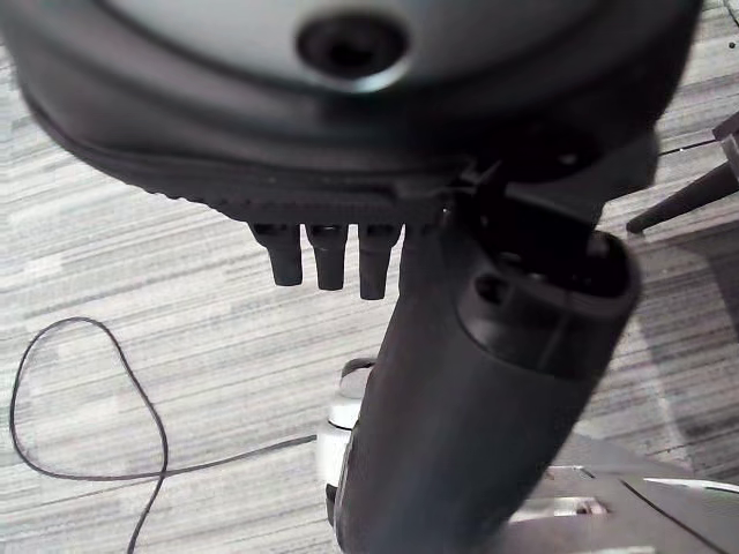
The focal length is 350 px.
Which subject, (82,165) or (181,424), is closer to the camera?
(181,424)

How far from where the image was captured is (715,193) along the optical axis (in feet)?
1.404

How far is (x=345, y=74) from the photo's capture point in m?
0.045

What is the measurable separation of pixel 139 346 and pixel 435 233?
0.730 metres

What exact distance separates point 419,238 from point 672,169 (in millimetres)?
771

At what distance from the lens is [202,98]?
1.91 inches

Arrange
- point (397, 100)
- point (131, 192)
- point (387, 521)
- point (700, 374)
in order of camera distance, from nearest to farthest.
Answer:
1. point (397, 100)
2. point (387, 521)
3. point (700, 374)
4. point (131, 192)

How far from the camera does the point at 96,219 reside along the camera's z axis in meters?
0.699

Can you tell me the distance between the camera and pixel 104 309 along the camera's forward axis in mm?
661

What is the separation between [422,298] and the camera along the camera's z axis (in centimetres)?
7.8

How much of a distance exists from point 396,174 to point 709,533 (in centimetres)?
12.1

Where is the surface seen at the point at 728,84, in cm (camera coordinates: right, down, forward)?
(66.2, -37.4, 62.9)

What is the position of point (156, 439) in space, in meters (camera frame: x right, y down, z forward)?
(-0.375, 0.267, 0.608)

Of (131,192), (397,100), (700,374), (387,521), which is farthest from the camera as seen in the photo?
(131,192)

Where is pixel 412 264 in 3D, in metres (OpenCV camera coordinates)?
(0.010, -0.005, 0.084)

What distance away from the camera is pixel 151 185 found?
0.208 ft

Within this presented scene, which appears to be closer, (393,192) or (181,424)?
(393,192)

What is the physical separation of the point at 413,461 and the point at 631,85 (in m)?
0.078

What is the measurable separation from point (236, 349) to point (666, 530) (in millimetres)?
628

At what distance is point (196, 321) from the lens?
64.3 cm

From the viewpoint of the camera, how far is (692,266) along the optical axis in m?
0.585

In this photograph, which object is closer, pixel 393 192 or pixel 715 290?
pixel 393 192

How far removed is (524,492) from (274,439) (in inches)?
23.81
